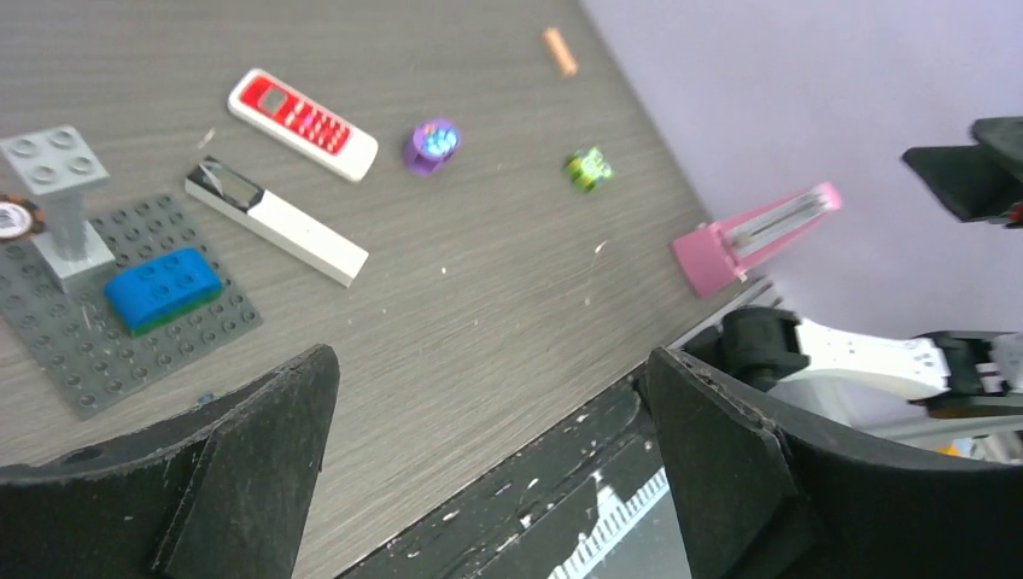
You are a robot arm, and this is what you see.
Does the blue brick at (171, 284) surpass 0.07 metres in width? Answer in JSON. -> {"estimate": false}
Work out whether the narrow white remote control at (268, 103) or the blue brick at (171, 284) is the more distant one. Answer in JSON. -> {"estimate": "narrow white remote control"}
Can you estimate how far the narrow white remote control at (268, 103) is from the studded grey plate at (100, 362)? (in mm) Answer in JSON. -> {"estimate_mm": 265}
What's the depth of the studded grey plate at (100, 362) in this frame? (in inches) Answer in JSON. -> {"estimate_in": 13.6}
